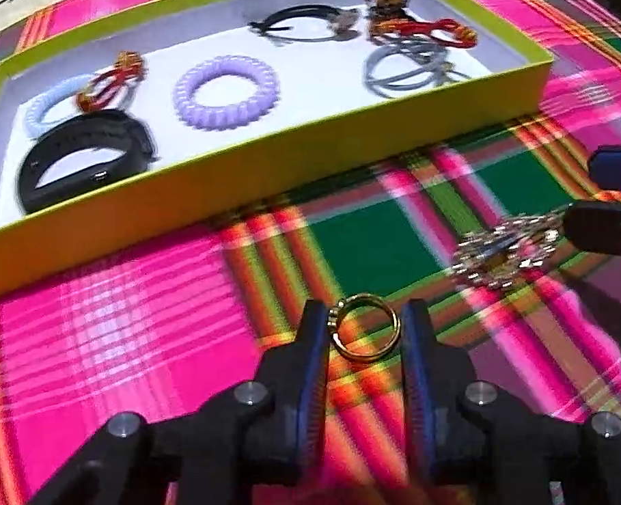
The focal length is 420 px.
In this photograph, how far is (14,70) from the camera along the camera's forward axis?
192 mm

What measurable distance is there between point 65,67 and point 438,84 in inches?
8.65

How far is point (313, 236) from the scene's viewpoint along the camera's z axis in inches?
5.87

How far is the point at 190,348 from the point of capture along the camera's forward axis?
12.7 cm

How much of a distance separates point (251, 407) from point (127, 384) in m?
0.062

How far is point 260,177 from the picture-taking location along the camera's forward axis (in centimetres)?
14.6

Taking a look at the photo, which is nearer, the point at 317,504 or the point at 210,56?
the point at 317,504

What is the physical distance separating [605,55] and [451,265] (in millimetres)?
238

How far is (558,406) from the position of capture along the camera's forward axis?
11.0 cm

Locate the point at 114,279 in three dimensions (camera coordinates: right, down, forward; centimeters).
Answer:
(-7.1, 1.1, 14.0)

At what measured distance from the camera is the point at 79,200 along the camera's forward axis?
11.9cm

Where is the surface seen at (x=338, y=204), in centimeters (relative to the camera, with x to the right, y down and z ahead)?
(1.0, -1.8, 15.7)

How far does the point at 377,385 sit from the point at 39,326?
0.391 feet

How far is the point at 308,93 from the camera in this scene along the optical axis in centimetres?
19.4

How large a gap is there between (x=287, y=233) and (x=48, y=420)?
0.109 metres

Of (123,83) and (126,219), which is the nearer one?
(126,219)

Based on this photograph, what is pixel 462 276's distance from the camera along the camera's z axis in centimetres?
13.9

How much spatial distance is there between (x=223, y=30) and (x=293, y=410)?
0.766 ft

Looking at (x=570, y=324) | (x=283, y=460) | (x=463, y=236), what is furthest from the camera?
(x=463, y=236)

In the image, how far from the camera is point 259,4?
23.0cm

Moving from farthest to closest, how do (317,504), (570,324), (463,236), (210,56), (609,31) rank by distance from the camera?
(609,31), (210,56), (463,236), (570,324), (317,504)

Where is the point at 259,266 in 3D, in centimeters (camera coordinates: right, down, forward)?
(-1.7, 0.5, 14.3)
